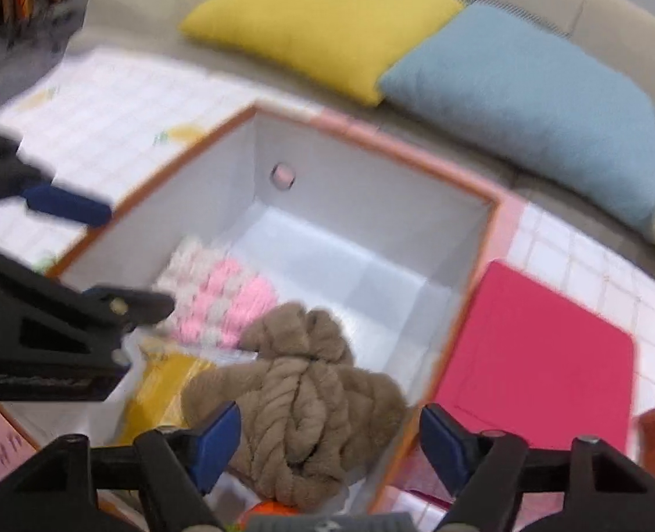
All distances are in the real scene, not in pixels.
the spot at (450,20) / the spot at (199,295) distance:
0.631 metres
sensor-to-spot at (411,308) distance:
0.371 metres
the spot at (79,452) camera depth:
0.073 metres
distance to the spot at (199,295) minus distance to the spot at (45,467):
0.250 metres
the spot at (419,373) camera distance:
0.319 metres
